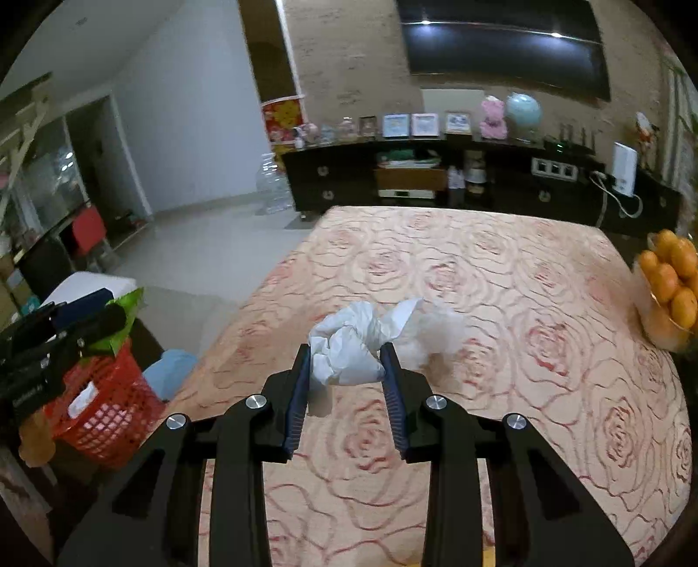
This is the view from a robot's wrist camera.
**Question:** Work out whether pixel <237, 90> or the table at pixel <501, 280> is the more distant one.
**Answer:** Pixel <237, 90>.

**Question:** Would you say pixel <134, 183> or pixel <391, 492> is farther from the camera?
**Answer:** Pixel <134, 183>.

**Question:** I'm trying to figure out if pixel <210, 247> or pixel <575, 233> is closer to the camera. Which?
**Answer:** Pixel <575, 233>.

